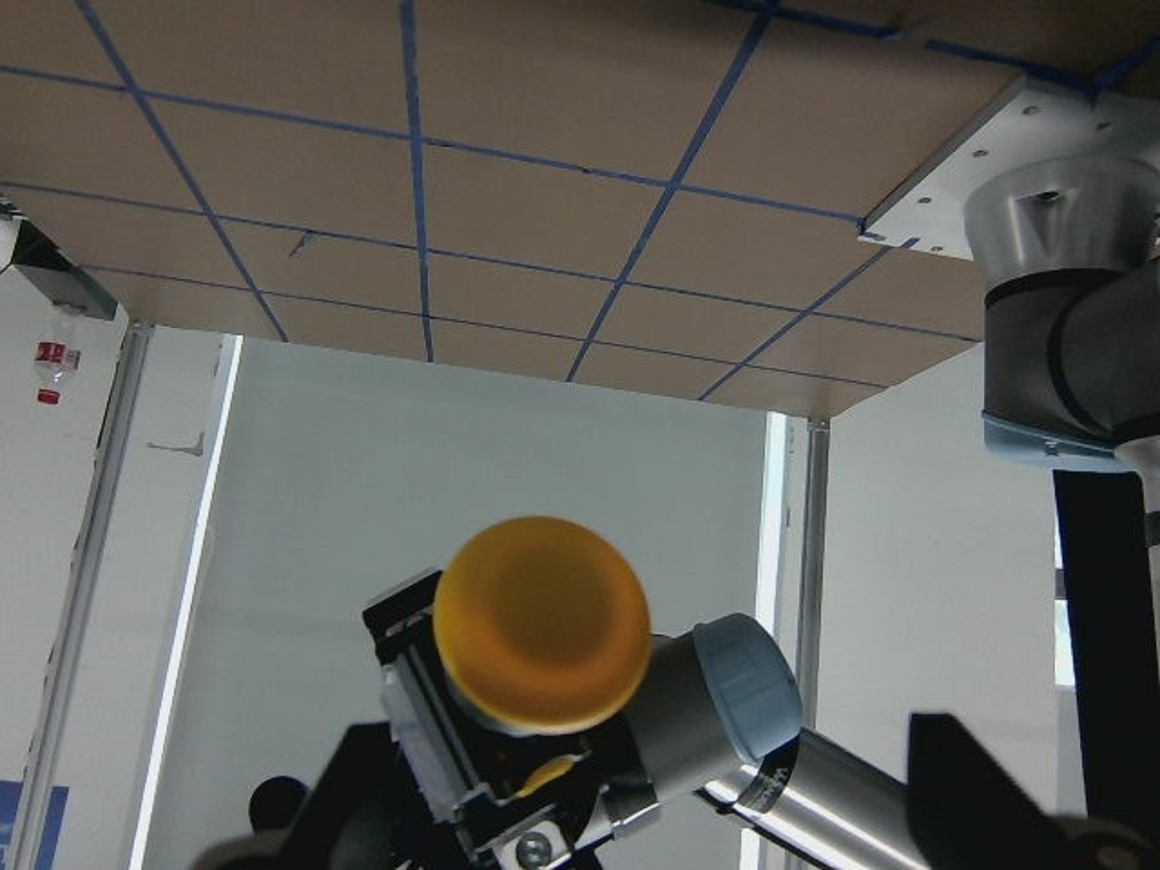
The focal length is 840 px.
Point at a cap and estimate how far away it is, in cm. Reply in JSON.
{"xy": [541, 611], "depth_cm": 14.4}
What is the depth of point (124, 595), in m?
2.389
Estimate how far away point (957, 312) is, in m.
1.003
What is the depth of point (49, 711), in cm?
122.2
